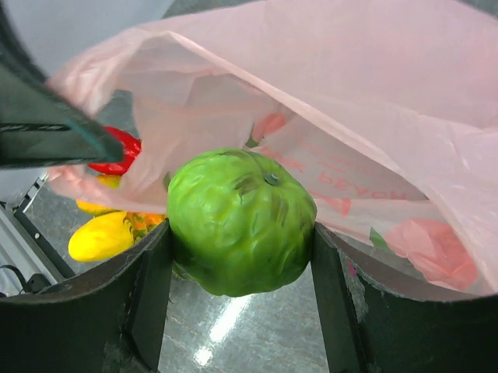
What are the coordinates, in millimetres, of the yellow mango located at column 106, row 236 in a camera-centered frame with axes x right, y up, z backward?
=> (-188, -66, -403)
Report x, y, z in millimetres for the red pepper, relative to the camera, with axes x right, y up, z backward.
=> (-166, 60, -438)
